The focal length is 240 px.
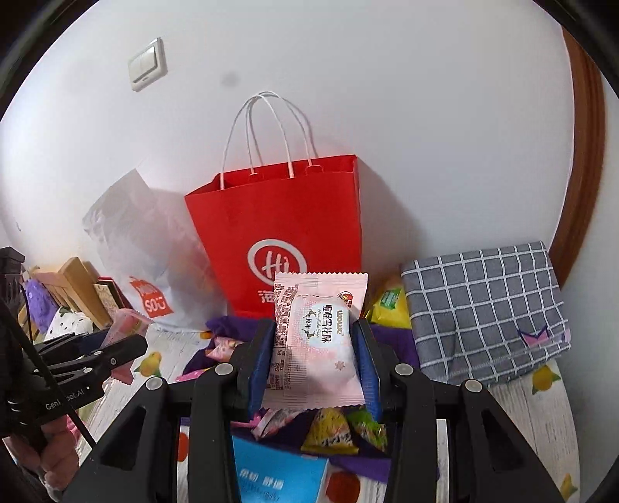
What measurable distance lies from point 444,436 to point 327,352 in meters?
0.279

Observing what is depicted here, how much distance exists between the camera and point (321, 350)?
9.9cm

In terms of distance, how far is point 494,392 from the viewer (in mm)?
245

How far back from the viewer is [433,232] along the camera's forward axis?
14.78 inches

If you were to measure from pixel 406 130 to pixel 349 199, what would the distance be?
15.5 cm

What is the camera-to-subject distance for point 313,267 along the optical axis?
1.034 feet

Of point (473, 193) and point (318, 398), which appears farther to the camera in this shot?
point (473, 193)

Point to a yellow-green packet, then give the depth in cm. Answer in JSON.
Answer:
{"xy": [391, 306], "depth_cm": 36.9}

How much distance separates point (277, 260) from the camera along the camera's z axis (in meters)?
0.317

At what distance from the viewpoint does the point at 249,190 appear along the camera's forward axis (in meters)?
0.266

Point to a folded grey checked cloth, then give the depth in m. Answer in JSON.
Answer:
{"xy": [488, 310], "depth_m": 0.317}

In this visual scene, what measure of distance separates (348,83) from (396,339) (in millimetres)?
379

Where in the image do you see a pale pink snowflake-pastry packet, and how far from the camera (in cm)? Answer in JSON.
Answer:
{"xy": [317, 344], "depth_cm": 10.1}

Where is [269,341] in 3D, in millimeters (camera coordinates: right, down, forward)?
(-20, 34, 101)

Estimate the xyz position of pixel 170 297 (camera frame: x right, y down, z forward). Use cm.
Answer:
(-24.8, 5.9, 35.6)

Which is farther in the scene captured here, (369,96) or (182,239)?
(182,239)

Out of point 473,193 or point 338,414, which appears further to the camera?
point 473,193

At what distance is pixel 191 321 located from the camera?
397 mm

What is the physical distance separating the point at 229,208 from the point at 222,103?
7.11 inches

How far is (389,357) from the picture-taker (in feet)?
0.285
